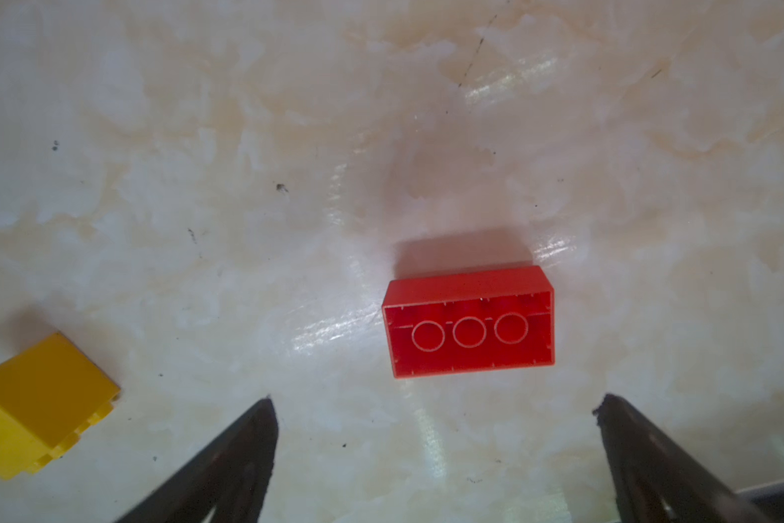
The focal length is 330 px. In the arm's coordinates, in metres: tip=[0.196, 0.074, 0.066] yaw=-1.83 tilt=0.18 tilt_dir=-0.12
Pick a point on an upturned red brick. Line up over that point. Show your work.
Upturned red brick: at (469, 324)
Going straight down, the gripper lands at: (439, 342)
Error right in the image ~ 0.012 m
Error up in the image ~ 0.006 m
Image right, in the arm's axes = (cos(yaw), sin(yaw)) = (cos(-1.83), sin(-1.83)) = (-0.256, -0.967)
Image up, in the arm's axes = (-sin(yaw), cos(yaw)) = (0.967, -0.256)
Move = error right * image right + error up * image up = 0.012 * (-0.256, -0.967) + 0.006 * (0.967, -0.256) = (0.003, -0.013) m
Goal = tip + move = (0.196, 0.074) + (0.003, -0.013) = (0.199, 0.061) m
Distance to move = sqrt(0.003**2 + (-0.013)**2) = 0.013 m
Lined up before moving (within 0.02 m)? 0.013 < 0.02, so yes
